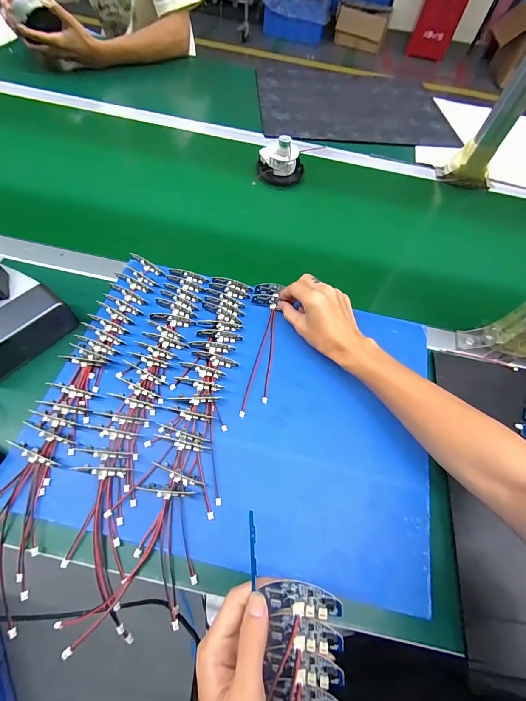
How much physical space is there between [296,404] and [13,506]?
329 millimetres

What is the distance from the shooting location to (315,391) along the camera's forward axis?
414mm

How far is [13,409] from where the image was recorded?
409 millimetres

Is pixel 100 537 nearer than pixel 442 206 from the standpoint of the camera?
Yes

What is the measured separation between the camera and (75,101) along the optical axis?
0.87m

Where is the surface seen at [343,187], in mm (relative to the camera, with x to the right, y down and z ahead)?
(194, -393, 757)

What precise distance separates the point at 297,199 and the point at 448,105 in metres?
0.77

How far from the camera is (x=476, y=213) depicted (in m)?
0.72

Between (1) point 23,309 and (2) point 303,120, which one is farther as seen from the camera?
(2) point 303,120

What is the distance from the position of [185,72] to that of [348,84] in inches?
20.83

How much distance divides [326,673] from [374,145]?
89.8 cm

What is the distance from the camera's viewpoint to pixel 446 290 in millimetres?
811

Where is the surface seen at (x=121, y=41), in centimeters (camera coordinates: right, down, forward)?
(-35.9, -78.5, 79.8)

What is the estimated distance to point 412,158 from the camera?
0.71m

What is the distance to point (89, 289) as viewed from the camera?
0.46 m

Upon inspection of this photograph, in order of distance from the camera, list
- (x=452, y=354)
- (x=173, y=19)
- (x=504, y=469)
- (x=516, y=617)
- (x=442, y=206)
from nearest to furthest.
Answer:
(x=504, y=469) < (x=516, y=617) < (x=452, y=354) < (x=442, y=206) < (x=173, y=19)

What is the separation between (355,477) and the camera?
37.3cm

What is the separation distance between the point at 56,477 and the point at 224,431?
7.43 inches

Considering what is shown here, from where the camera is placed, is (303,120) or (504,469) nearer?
(504,469)

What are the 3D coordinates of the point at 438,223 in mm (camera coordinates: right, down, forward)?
(427, -308, 763)

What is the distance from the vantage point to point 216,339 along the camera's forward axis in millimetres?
434

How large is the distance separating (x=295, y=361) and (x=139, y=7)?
1.10 m

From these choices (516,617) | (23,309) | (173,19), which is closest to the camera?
(516,617)
